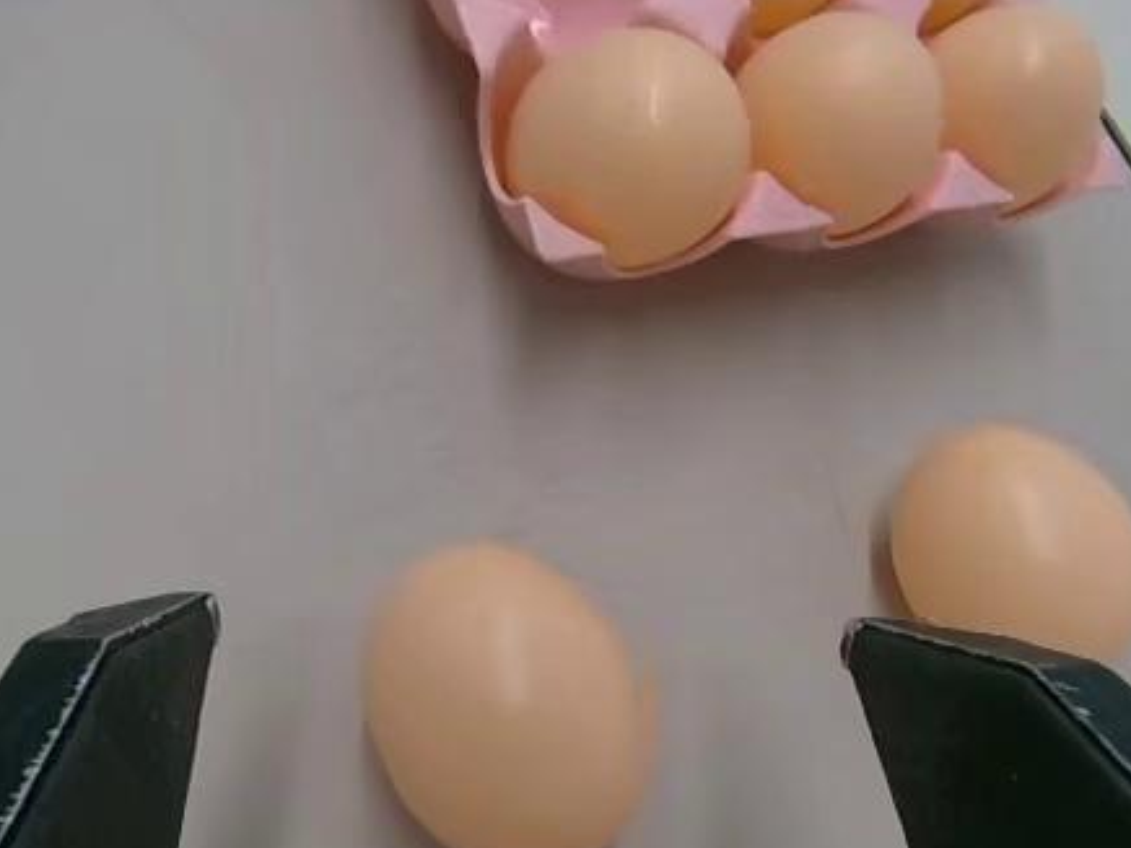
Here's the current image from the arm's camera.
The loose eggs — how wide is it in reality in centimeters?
Approx. 3.6cm
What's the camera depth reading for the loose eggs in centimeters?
Approx. 12.6cm
